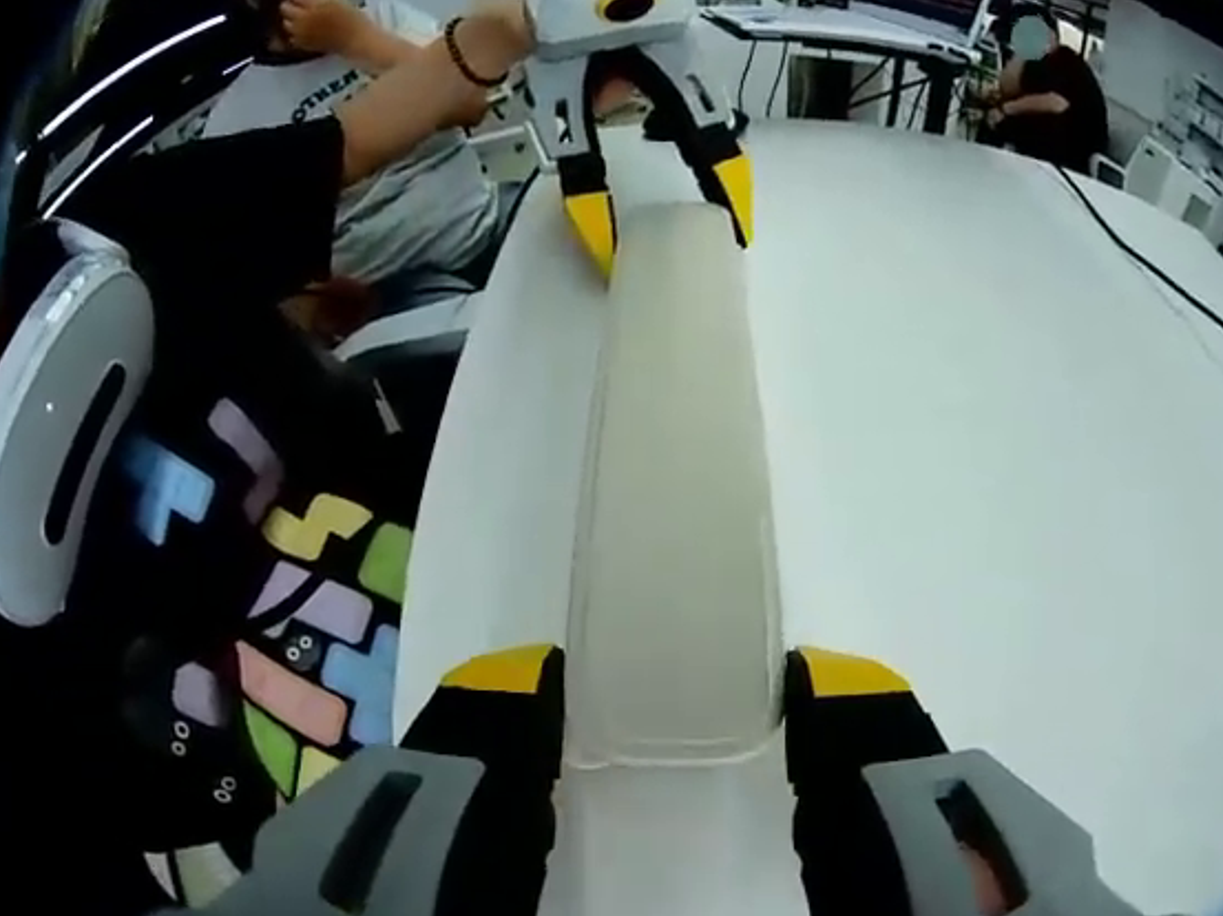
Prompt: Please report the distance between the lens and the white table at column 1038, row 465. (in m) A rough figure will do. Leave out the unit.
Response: 0.16

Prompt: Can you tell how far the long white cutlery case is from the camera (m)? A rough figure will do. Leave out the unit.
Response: 0.13

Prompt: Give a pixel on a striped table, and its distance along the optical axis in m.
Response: Not in the image.

